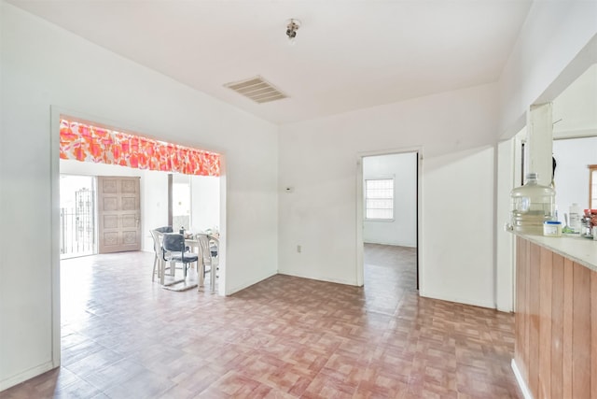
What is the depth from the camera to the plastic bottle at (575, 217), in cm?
169.3
